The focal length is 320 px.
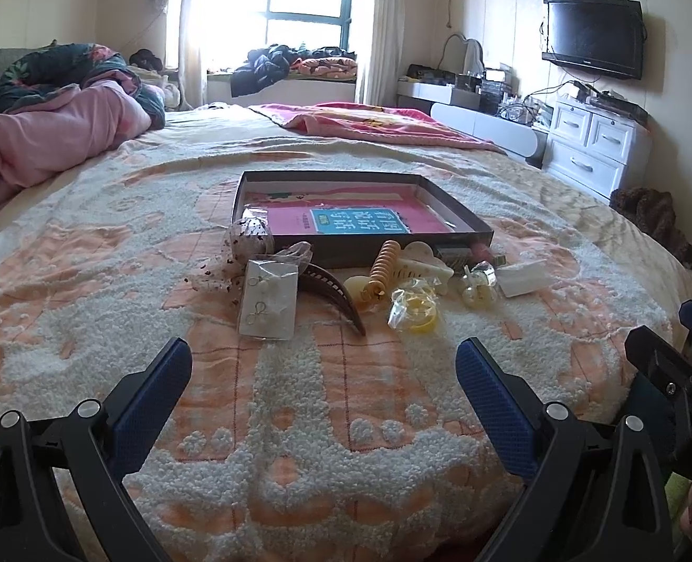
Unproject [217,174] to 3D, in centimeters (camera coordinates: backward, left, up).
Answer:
(-56.3, 24.6, 20.3)

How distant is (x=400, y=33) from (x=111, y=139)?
2.86 m

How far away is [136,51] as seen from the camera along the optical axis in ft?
5.88

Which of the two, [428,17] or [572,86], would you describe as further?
[428,17]

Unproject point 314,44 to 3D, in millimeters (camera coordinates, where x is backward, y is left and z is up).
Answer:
(-2781, 291, 2517)

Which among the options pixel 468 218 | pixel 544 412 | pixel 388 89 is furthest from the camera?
pixel 388 89

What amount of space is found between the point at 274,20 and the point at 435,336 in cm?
365.3

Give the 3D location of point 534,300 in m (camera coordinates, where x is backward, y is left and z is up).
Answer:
(-0.303, -0.201, -0.024)

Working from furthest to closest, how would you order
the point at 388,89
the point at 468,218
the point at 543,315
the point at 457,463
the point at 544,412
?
the point at 388,89 > the point at 468,218 > the point at 543,315 > the point at 457,463 > the point at 544,412

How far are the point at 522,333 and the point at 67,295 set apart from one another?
17.13 inches

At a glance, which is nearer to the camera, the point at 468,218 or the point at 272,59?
the point at 468,218

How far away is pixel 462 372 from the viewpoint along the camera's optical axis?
10.9cm

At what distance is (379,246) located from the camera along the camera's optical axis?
0.32 meters

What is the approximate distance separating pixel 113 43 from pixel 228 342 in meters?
3.18

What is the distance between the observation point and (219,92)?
2.33m

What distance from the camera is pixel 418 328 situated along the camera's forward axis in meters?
0.24

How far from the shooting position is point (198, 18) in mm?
1766

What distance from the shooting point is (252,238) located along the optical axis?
0.27 meters

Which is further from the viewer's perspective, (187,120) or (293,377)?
(187,120)

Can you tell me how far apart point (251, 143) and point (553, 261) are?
2.362ft

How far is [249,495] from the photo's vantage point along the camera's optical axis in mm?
138

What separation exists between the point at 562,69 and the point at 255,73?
2.46 metres

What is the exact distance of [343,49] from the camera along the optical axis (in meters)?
2.66
